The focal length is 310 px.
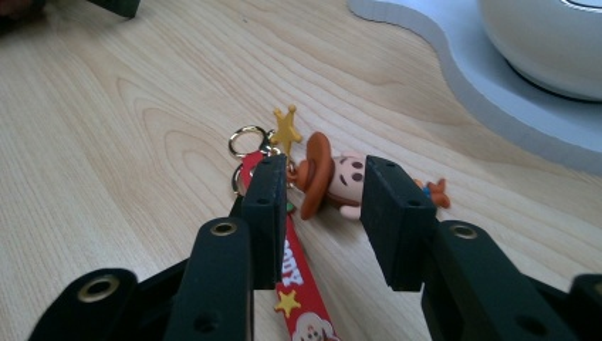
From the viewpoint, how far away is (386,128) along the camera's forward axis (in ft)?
0.583

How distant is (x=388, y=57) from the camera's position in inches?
8.36

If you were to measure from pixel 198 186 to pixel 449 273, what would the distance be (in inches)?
5.32

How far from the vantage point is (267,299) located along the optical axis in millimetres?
130

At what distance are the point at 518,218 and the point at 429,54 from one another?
12.3 cm

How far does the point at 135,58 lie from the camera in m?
0.236

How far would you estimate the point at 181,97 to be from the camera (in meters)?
0.207

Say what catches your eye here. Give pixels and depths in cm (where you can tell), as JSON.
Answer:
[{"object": "keychain", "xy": [323, 185], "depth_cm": 12.8}, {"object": "red strap", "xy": [298, 283], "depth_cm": 12.5}, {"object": "gold ring", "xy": [246, 141]}]

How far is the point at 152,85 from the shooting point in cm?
21.7

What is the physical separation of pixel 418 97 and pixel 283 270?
13.2cm

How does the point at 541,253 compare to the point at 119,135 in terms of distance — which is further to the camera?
the point at 119,135

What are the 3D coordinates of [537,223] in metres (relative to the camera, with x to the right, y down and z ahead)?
(0.108, 0.024, 0.140)

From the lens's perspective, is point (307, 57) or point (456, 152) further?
point (307, 57)

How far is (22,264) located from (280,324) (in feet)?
0.431

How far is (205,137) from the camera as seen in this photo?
0.186 meters

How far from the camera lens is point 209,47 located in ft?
0.773

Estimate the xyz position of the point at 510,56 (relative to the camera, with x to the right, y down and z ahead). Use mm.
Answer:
(107, -58, 157)
